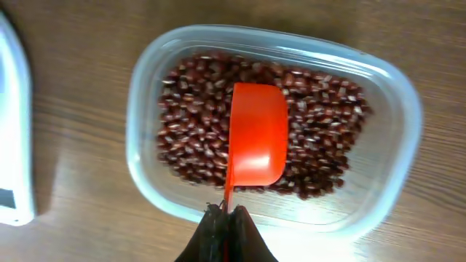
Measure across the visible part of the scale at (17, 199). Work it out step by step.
True size ≈ 18.4 cm
Opposite edges: (17, 38), (17, 225)
Size in pixels = 225 − 38 = 187 px
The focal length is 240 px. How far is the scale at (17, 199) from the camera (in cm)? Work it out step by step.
Depth = focal length × true size ÷ size in pixels = 240 × 18.4 ÷ 187 = 23.6 cm
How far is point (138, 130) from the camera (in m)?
0.142
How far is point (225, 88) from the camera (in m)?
0.149
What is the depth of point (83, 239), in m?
0.256
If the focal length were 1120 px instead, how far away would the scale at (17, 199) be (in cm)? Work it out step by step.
Depth = focal length × true size ÷ size in pixels = 1120 × 18.4 ÷ 187 = 110.2 cm
